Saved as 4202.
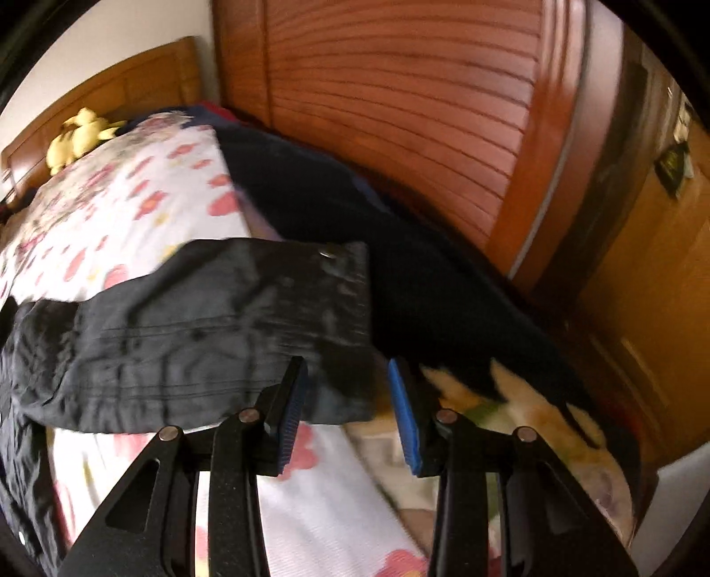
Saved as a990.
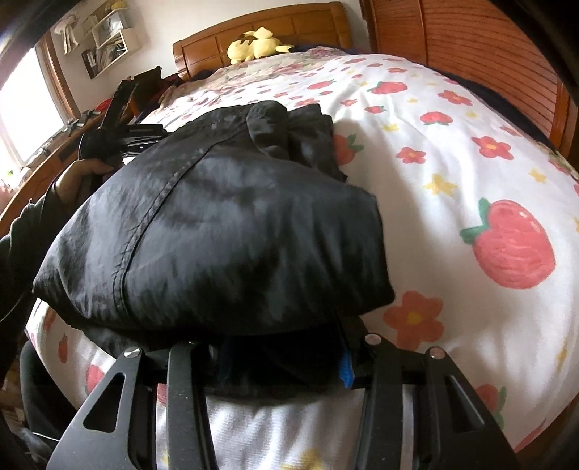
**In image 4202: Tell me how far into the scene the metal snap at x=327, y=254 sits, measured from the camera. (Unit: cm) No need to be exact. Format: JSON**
{"estimate_cm": 19}

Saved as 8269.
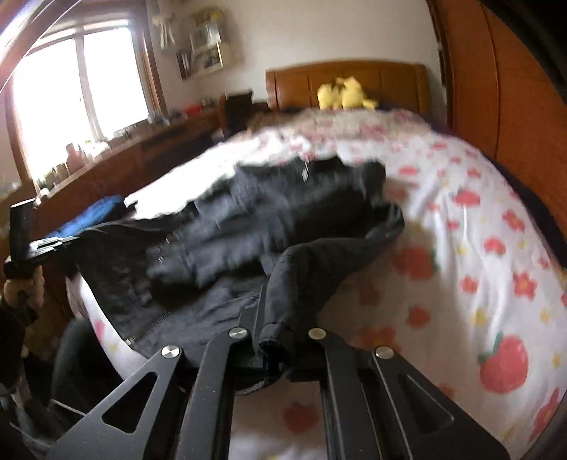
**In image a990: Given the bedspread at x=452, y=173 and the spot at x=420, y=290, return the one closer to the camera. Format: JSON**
{"estimate": "spot at x=420, y=290"}

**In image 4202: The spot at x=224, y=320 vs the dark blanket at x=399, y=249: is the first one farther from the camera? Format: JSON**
{"estimate": false}

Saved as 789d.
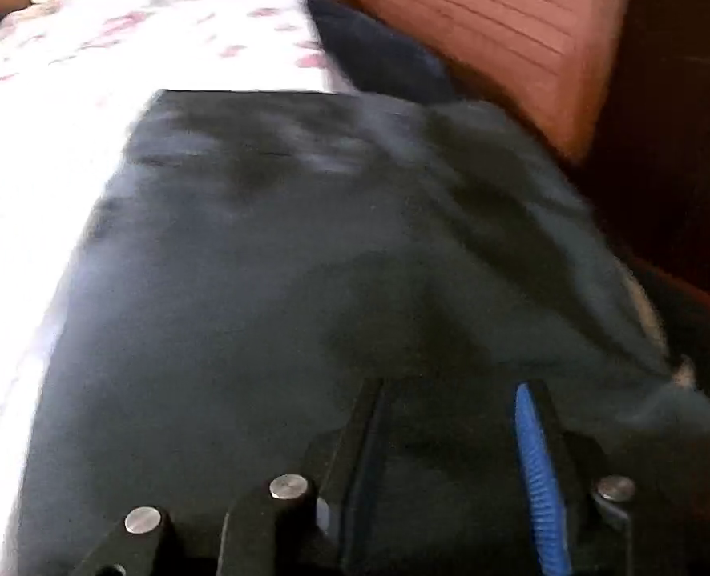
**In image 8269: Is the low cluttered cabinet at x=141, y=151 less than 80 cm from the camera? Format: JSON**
{"estimate": false}

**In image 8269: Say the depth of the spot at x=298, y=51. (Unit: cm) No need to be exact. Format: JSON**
{"estimate_cm": 148}

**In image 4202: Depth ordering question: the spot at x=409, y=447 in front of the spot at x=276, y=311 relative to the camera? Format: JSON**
{"estimate": true}

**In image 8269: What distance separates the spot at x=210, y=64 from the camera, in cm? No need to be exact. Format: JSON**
{"estimate_cm": 160}

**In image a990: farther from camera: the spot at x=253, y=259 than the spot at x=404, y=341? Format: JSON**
{"estimate": false}

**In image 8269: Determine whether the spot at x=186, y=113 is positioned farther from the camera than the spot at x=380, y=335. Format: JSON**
{"estimate": true}

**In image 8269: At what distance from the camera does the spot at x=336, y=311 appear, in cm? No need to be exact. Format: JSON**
{"estimate_cm": 25}

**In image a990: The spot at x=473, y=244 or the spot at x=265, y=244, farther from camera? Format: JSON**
{"estimate": "spot at x=473, y=244"}

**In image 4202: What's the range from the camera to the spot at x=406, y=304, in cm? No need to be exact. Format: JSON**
{"estimate_cm": 17}

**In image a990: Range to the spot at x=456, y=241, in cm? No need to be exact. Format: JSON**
{"estimate_cm": 12}

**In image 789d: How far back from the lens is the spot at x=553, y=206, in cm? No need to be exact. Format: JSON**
{"estimate_cm": 18}

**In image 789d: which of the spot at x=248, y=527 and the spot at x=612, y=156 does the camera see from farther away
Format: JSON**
{"estimate": "spot at x=612, y=156"}

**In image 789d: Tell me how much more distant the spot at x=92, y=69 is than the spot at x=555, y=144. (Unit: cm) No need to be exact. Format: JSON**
{"estimate_cm": 33}

